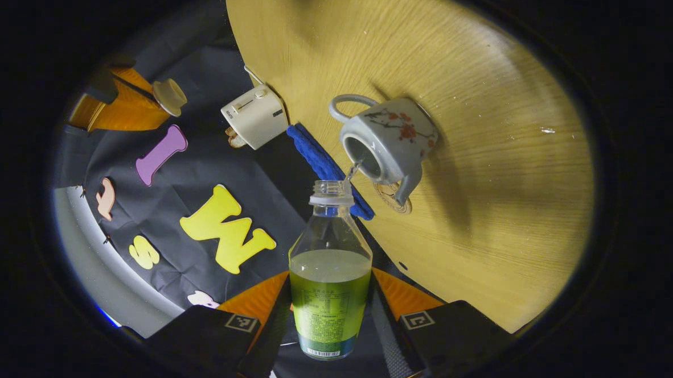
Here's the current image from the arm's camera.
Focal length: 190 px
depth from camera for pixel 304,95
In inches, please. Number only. 10.8
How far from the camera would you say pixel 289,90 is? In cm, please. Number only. 30.9
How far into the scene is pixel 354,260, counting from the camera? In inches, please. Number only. 4.0
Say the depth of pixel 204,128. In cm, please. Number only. 52.2
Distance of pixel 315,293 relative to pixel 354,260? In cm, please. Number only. 3.3
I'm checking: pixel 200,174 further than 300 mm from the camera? Yes
